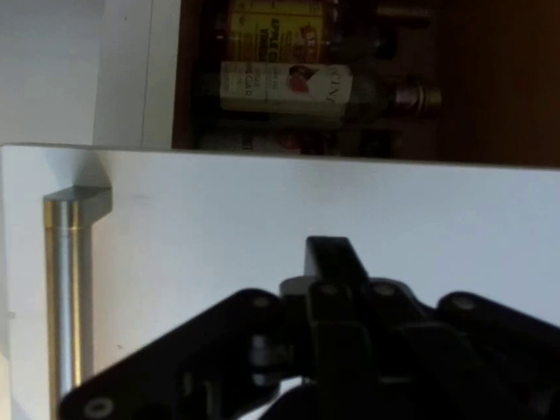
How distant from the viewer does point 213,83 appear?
0.399 metres

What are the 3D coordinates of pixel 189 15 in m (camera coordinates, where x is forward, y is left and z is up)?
(0.363, 0.070, 0.149)

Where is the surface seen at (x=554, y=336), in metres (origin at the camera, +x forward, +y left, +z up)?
(0.113, -0.061, -0.028)

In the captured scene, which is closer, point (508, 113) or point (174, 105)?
point (174, 105)

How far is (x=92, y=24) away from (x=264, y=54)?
1.011 ft

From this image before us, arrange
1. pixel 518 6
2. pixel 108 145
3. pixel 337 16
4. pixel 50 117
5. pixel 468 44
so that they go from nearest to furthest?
pixel 108 145, pixel 518 6, pixel 337 16, pixel 468 44, pixel 50 117

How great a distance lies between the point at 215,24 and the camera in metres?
0.457

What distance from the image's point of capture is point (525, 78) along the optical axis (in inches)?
16.85

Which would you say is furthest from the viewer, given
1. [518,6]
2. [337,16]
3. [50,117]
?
[50,117]

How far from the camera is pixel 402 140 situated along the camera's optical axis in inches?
22.13

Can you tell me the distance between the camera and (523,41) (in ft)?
1.420

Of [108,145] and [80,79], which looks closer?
[108,145]

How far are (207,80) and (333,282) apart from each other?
307mm

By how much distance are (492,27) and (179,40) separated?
0.321 meters

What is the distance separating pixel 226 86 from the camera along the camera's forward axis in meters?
0.396

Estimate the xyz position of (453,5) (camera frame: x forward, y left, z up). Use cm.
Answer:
(56.5, -19.5, 23.2)

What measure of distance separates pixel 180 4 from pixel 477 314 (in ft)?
0.949

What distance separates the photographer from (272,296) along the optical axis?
0.403 feet

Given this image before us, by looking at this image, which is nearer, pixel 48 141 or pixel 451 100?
pixel 451 100

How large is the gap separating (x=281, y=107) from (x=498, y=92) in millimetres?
211

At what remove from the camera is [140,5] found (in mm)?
317

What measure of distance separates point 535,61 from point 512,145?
2.78 inches

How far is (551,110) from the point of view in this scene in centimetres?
39.1
